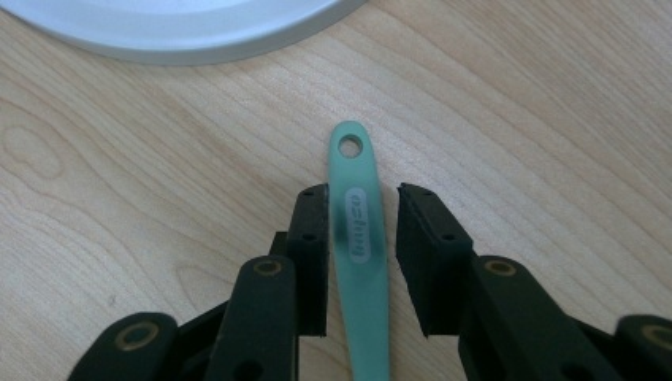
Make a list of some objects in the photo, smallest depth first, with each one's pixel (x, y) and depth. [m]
- white plate: [176, 32], 0.112 m
- green plastic utensil: [355, 199], 0.118 m

